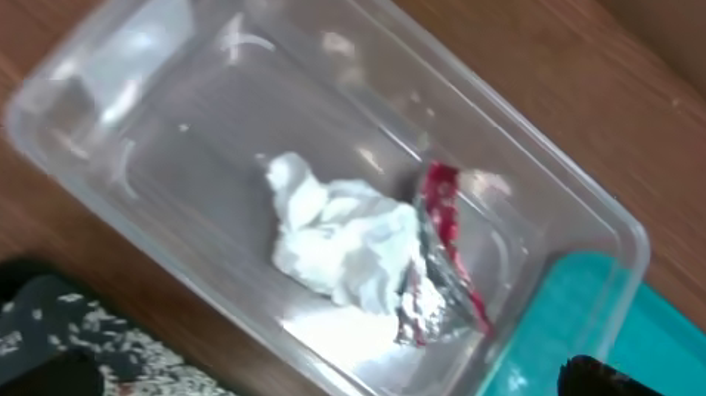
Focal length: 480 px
The teal plastic tray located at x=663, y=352 lies to the gripper's right.
In the pointing direction, the distance still to close between the jaws and the teal plastic tray is 23.0 cm.
